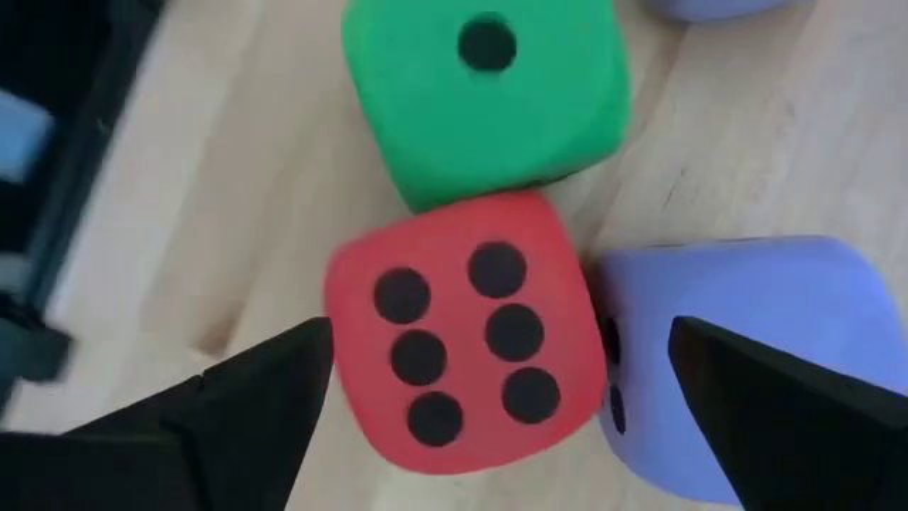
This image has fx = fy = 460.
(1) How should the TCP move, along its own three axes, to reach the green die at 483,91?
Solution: It's 0.003 m to the left, 0.054 m up and 0.043 m forward in the gripper's frame.
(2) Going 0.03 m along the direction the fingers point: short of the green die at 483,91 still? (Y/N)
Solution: Y
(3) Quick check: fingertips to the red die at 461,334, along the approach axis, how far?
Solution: The red die at 461,334: 0.020 m.
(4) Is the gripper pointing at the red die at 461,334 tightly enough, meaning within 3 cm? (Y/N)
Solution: Y
